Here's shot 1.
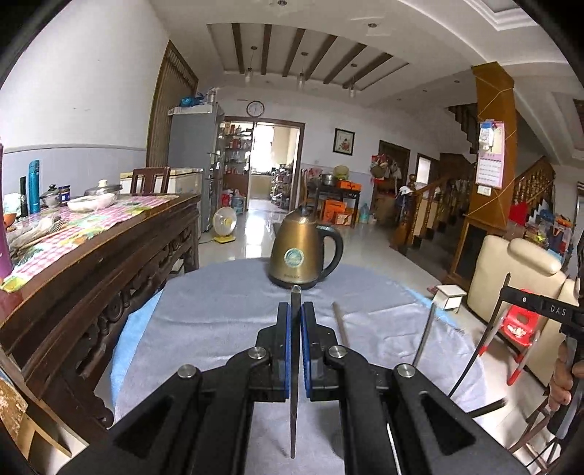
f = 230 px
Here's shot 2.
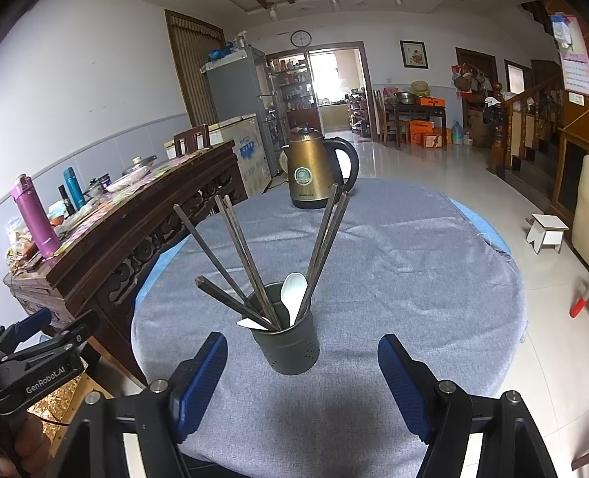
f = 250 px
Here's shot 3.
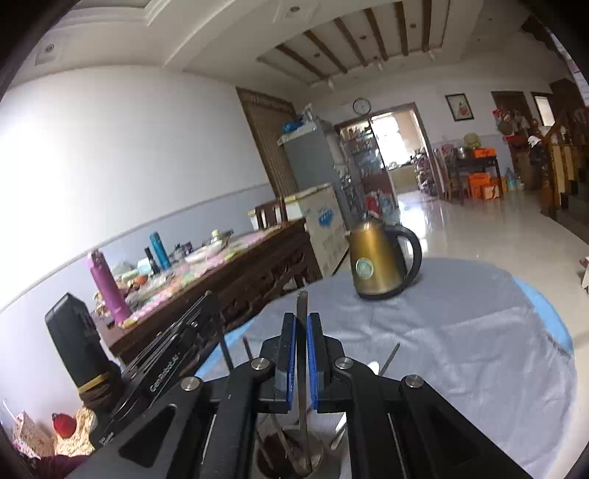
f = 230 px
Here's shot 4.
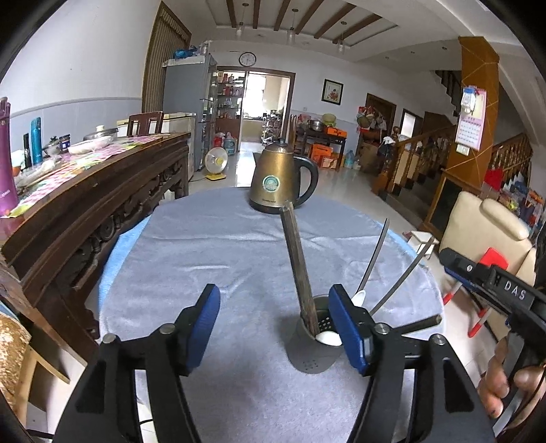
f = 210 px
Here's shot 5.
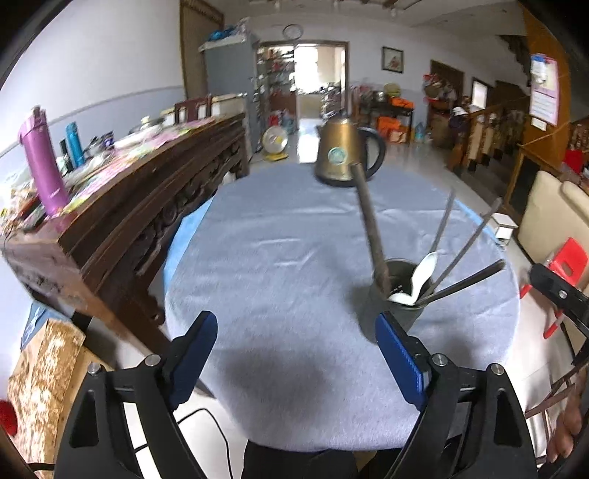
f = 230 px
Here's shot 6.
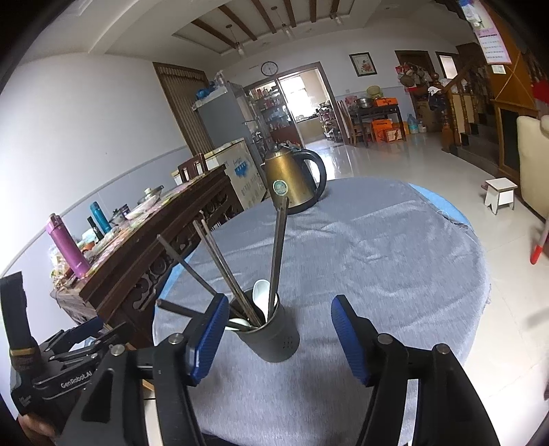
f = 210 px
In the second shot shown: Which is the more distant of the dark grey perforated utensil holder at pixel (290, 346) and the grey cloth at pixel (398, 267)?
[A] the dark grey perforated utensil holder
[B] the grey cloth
B
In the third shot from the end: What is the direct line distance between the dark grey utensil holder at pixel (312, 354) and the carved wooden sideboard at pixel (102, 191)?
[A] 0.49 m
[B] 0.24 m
A
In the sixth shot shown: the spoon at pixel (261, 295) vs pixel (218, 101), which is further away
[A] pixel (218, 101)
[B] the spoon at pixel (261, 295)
A
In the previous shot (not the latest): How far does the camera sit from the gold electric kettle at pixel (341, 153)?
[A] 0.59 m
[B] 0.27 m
A
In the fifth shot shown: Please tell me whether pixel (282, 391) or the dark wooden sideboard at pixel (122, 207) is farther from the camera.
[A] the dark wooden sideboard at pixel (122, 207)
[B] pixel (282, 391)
A
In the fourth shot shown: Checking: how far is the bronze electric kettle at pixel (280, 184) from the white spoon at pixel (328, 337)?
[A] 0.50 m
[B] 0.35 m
A
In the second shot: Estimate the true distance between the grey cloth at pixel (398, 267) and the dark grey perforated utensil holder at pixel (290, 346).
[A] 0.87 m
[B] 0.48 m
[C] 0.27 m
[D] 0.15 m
C
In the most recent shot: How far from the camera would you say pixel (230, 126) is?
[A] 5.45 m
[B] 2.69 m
B
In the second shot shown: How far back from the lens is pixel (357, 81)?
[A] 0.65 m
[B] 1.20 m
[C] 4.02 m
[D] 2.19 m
C
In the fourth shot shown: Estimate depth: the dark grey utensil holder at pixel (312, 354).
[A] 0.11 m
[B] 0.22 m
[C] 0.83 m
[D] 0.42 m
B
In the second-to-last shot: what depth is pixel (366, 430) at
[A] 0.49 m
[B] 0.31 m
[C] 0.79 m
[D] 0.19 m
D
